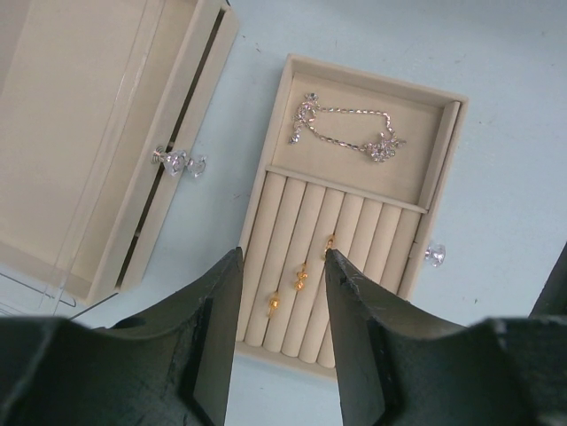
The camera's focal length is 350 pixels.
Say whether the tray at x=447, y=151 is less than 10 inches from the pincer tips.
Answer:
Yep
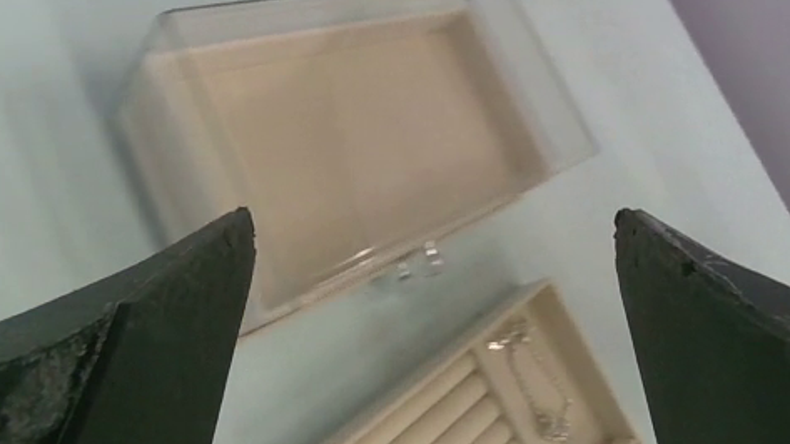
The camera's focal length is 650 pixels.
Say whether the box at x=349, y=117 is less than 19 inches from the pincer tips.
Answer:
Yep
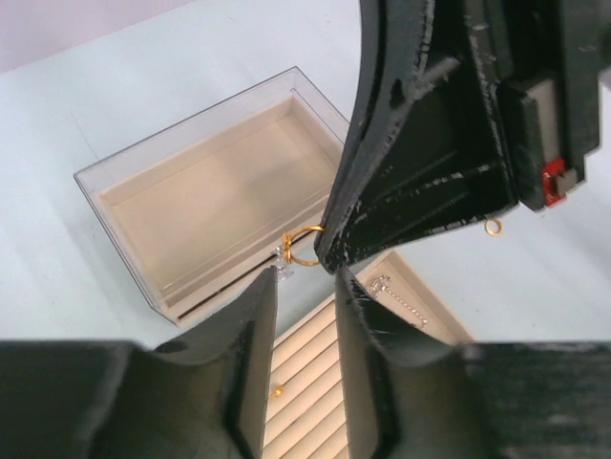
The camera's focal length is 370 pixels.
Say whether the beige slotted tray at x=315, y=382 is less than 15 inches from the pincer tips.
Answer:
Yep
